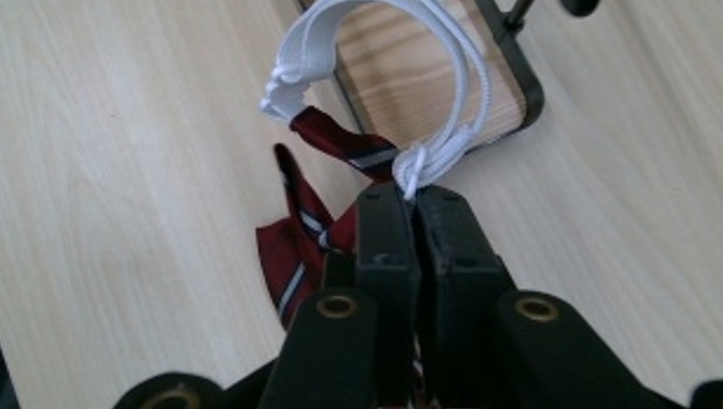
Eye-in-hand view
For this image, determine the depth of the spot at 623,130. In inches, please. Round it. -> 12
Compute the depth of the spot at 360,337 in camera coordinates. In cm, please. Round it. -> 6
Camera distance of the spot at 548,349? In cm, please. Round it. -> 6
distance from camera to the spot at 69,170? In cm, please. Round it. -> 29
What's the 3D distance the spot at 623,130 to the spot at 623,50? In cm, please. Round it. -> 5
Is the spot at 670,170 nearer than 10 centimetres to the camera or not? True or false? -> False
